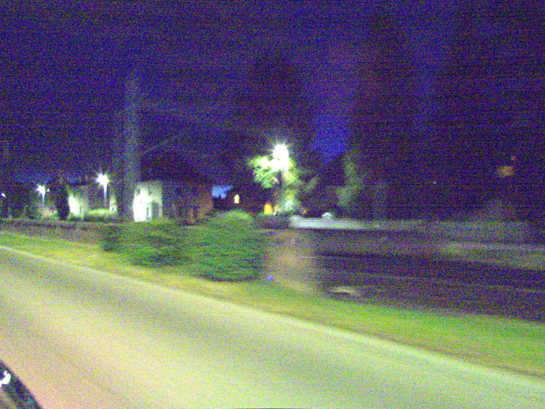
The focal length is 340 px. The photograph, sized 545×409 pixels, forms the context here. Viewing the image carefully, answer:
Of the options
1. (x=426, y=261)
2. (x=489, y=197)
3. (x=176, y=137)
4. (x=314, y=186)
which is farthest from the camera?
(x=314, y=186)

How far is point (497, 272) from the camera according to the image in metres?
9.15

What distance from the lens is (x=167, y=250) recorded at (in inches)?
324

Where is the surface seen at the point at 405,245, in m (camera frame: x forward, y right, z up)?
(13.48, 5.29, -1.57)

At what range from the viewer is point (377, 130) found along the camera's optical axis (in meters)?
22.4

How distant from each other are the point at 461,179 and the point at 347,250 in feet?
29.8

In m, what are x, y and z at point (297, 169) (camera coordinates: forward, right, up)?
(27.64, 2.02, 2.73)

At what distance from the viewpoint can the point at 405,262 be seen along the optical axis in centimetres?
1326

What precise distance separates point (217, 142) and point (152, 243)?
1974cm

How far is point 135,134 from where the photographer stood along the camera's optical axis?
38.3ft

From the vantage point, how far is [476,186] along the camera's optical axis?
59.2 feet

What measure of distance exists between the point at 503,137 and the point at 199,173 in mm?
38895

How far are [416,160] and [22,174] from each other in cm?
3971

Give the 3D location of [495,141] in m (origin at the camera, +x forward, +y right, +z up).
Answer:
(18.10, 11.86, 3.27)

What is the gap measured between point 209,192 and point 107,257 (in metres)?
39.7

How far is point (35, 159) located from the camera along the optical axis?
25.1m

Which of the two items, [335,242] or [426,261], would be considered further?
[335,242]

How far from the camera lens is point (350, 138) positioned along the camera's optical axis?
22.0 metres

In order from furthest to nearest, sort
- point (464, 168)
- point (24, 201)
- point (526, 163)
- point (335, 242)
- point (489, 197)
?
point (24, 201), point (489, 197), point (464, 168), point (526, 163), point (335, 242)

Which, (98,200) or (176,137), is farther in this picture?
(98,200)

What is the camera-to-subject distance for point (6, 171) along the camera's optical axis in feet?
77.8

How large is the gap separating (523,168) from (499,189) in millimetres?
1679

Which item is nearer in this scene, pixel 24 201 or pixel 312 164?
pixel 312 164
